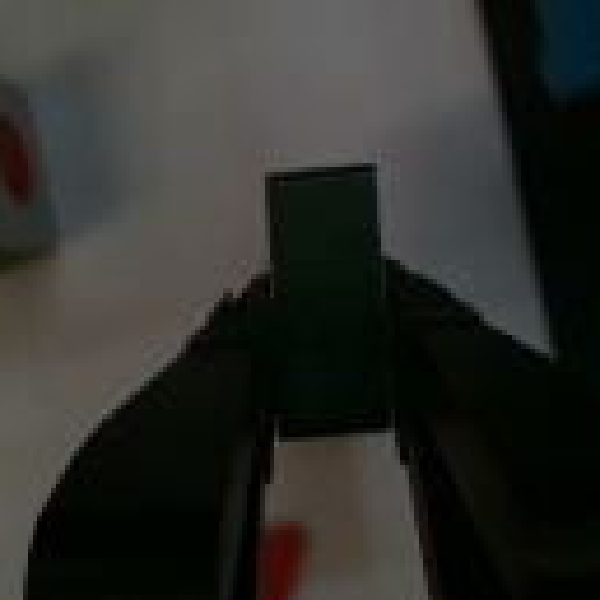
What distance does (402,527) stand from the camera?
216mm

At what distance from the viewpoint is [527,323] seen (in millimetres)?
211

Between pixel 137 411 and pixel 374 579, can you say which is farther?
pixel 374 579

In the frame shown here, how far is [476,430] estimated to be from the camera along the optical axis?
0.285 feet

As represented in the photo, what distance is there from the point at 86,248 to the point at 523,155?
5.18 inches

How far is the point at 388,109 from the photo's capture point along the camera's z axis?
21.1cm

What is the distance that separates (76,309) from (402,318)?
134mm

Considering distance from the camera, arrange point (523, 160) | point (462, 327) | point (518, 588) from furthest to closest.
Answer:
point (523, 160) → point (462, 327) → point (518, 588)

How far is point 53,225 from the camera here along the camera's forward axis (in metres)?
0.22

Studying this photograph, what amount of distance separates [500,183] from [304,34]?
0.07 meters

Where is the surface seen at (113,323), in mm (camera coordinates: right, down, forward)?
(-56, 5, 221)

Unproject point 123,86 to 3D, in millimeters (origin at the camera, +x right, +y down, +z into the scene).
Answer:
(-54, -49, 217)

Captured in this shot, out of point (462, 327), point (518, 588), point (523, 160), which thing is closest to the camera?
point (518, 588)

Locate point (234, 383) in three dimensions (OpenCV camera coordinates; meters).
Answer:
(-0.009, 0.008, 0.100)

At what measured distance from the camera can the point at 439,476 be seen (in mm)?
115

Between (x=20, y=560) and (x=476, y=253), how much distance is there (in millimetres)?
155

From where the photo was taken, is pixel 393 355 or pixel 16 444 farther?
pixel 16 444

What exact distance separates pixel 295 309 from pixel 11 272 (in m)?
0.14

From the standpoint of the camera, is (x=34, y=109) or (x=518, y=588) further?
(x=34, y=109)

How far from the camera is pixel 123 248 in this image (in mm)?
219

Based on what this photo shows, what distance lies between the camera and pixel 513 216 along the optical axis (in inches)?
8.25

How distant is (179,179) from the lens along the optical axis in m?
0.22

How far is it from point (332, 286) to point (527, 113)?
0.370ft
